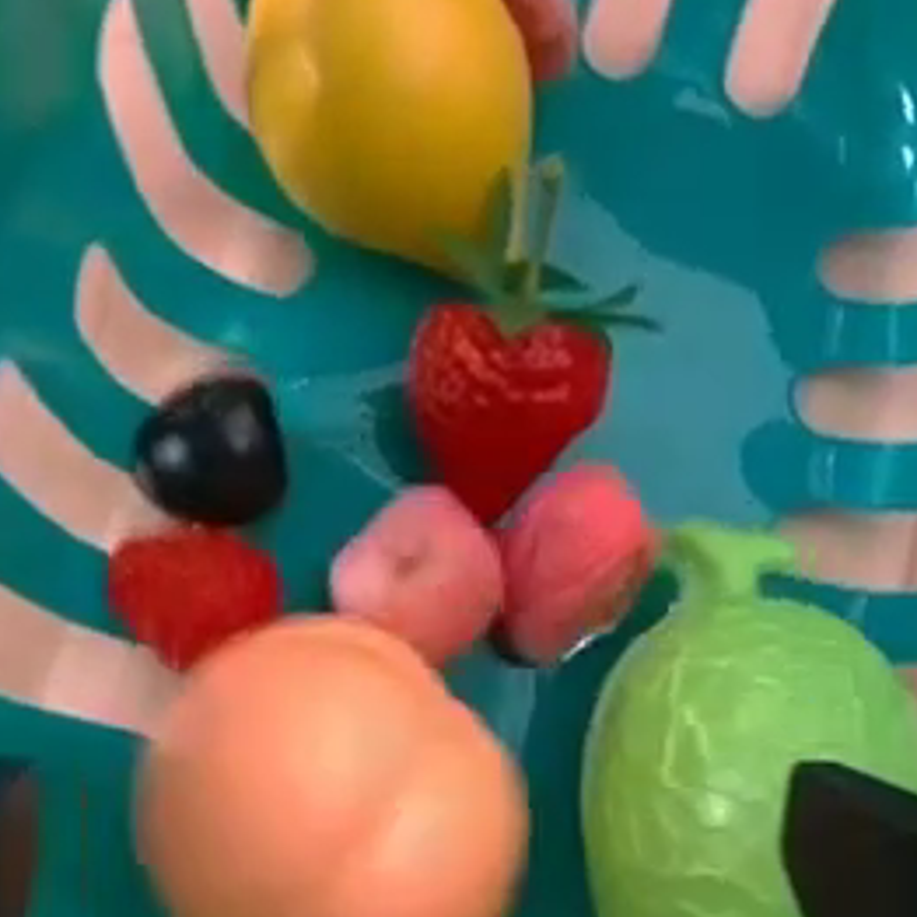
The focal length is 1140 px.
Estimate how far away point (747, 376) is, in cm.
19.9
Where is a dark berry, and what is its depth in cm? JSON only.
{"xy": [211, 449], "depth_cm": 17.2}
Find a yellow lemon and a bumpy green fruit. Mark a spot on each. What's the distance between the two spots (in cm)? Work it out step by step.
Yellow lemon: pixel (393, 92), depth ≈ 17.0 cm
Bumpy green fruit: pixel (754, 792), depth ≈ 13.4 cm
Difference in the image plane ≈ 10.7 cm
Depth difference = 17.0 − 13.4 = 3.6 cm
Total distance = √(difference in the image plane² + depth difference²) = √(10.7² + 3.6²) = 11.3 cm
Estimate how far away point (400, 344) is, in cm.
19.6
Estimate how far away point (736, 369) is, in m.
0.200
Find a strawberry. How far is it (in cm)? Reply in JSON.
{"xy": [509, 383], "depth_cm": 16.7}
